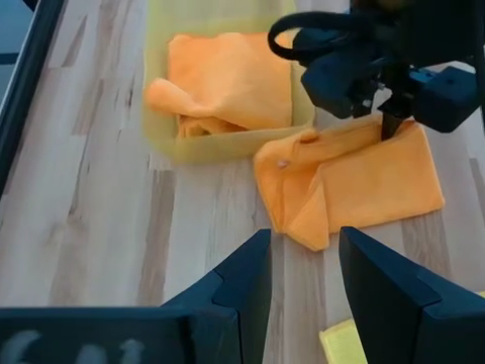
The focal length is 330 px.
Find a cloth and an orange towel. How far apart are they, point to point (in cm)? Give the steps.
Cloth: pixel (224, 90), depth ~ 37.3 cm
Orange towel: pixel (342, 180), depth ~ 35.5 cm
Gap across the image ~ 16.6 cm
Depth gap = 37.3 - 35.5 = 1.8 cm
Distance = sqrt(gap across the image**2 + depth gap**2) = sqrt(16.6**2 + 1.8**2) = 16.7 cm
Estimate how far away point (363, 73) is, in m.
0.26
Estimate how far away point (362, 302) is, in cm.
8.6
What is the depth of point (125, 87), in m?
0.46
